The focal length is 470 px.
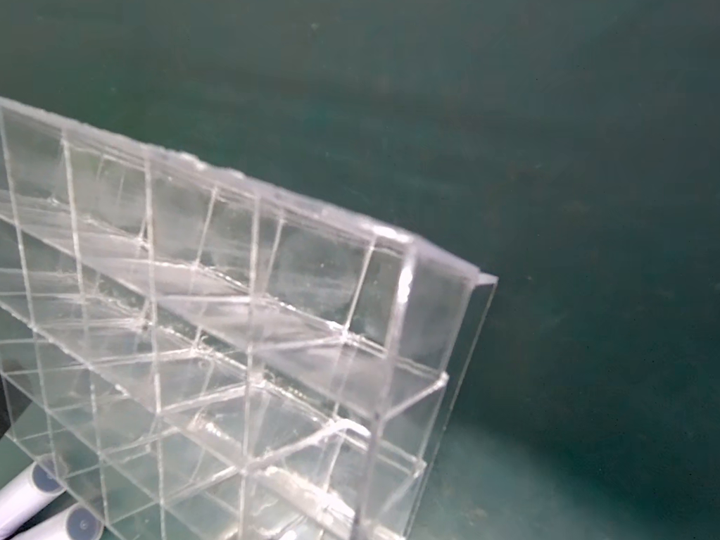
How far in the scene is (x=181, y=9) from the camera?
17.8 centimetres

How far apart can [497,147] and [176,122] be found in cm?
11.5

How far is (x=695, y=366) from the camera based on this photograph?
0.11m

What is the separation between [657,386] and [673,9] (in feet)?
0.26

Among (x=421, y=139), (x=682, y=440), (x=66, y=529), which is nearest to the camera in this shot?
(x=682, y=440)

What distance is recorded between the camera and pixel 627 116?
0.12 meters

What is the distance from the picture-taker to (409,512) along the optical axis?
5.04 inches

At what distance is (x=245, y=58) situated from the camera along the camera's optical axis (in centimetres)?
16.4

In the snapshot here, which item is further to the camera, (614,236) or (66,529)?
(66,529)

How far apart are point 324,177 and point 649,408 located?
0.330 ft

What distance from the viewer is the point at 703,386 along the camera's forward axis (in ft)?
0.35

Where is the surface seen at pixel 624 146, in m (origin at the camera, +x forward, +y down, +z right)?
(0.118, -0.026, 0.060)

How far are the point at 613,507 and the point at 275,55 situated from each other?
152 millimetres

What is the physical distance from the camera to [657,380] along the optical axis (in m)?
0.11

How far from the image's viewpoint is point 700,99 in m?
0.11

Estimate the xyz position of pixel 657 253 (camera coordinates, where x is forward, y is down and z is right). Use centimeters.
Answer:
(11.3, -0.3, 6.6)

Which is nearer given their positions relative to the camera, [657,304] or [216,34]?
[657,304]

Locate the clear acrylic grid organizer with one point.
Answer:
(183, 300)
